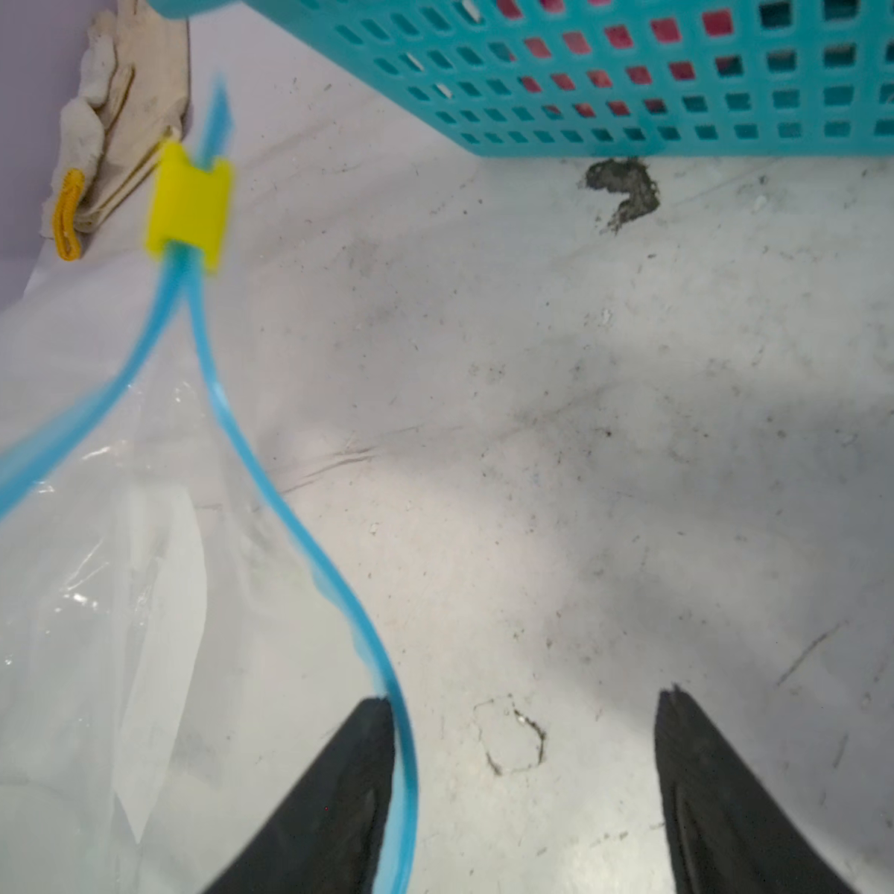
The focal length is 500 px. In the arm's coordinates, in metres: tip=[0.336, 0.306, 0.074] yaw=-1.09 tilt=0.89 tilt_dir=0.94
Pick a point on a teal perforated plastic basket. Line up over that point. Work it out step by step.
Teal perforated plastic basket: at (524, 76)
Spot straight below the gripper: (608, 679)
Error right in the picture ≈ 0.003 m
Error up in the picture ≈ 0.149 m
Picture right, in the arm's axes = (cos(yaw), sin(yaw)) = (cos(-1.09), sin(-1.09)) = (0.462, -0.887)
Picture up, in the arm's axes = (-sin(yaw), cos(yaw)) = (0.887, 0.462)
Move = error right × picture right + error up × picture up = 0.003 × (0.462, -0.887) + 0.149 × (0.887, 0.462) = (0.134, 0.066) m
Goal = tip + move = (0.336, 0.306) + (0.134, 0.066) = (0.470, 0.372) m
Length of the move = √(0.134² + 0.066²) = 0.149 m
Lined up already (within 0.02 m)? 0.149 ≥ 0.02, so no
